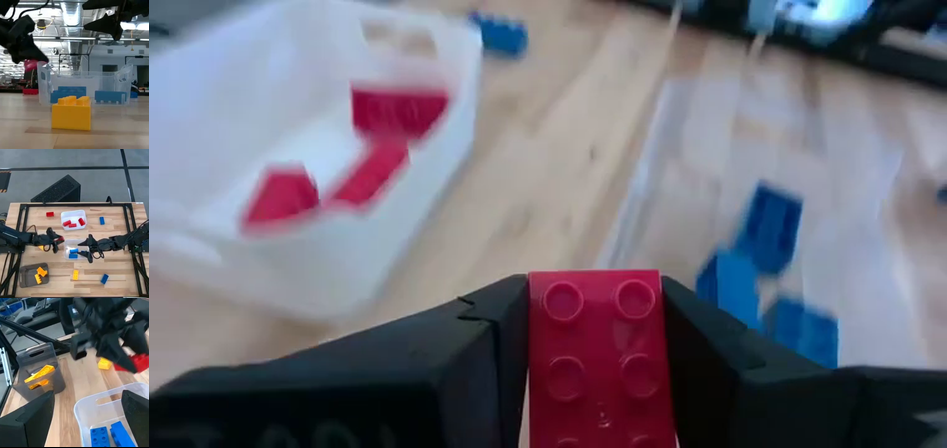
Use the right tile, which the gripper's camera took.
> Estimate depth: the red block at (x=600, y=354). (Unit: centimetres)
9 centimetres.
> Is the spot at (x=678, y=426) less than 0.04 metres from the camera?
no
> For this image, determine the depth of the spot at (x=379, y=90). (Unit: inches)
About 11 inches from the camera.
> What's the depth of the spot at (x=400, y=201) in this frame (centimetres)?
Roughly 20 centimetres.
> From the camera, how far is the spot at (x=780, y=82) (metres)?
Looks like 0.46 metres.
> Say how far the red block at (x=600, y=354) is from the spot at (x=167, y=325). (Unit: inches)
Approximately 9 inches.
